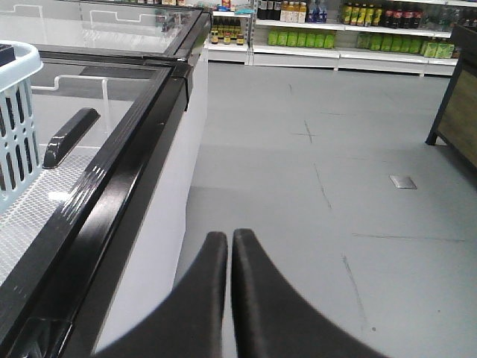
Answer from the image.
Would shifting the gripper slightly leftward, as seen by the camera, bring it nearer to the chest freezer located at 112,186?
yes
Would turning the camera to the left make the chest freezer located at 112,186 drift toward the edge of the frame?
no
